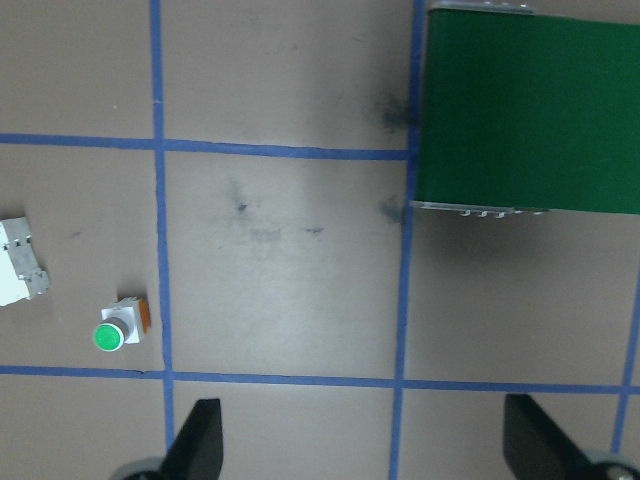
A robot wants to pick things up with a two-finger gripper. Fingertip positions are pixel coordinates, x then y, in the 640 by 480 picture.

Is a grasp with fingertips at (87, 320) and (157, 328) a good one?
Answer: Yes

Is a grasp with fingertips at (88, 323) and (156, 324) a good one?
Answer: Yes

